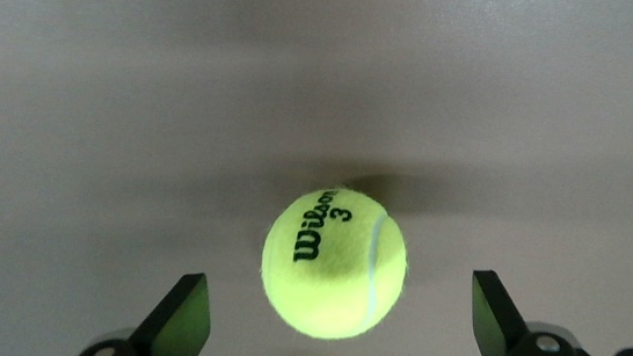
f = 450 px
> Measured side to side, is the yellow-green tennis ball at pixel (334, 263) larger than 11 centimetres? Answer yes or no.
no
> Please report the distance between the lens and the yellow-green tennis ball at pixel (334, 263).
Maybe 7.4 inches.
